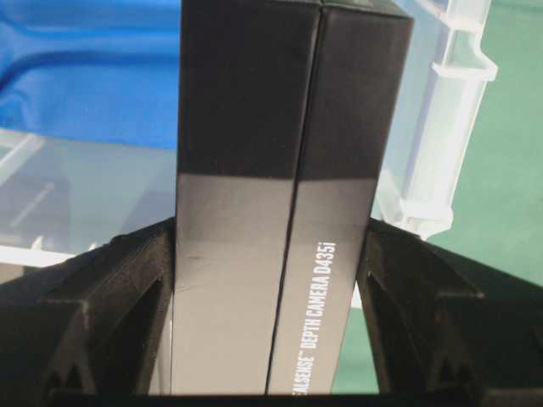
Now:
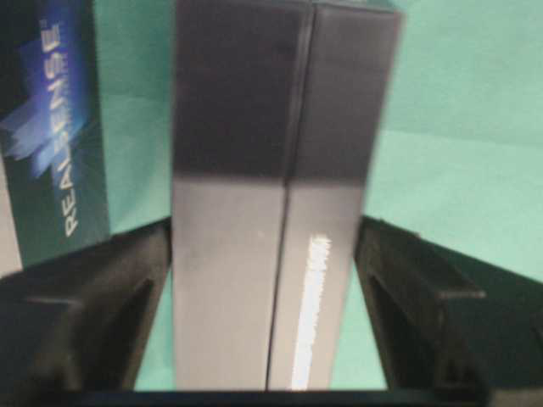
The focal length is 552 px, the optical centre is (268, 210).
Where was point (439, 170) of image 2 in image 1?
hidden
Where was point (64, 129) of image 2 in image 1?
hidden
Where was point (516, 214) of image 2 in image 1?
hidden
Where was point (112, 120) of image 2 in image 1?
hidden
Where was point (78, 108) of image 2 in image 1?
hidden
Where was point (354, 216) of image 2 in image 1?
moved
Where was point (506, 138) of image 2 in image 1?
hidden
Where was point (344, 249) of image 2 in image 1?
moved
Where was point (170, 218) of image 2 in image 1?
on the gripper
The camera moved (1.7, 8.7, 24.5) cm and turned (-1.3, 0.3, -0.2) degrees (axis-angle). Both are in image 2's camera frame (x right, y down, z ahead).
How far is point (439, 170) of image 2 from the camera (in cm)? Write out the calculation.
In image 1: hidden, so can't triangulate
Depth ≈ 25.4 cm
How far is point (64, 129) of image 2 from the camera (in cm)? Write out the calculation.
In image 1: hidden, so can't triangulate
Depth ≈ 20.8 cm
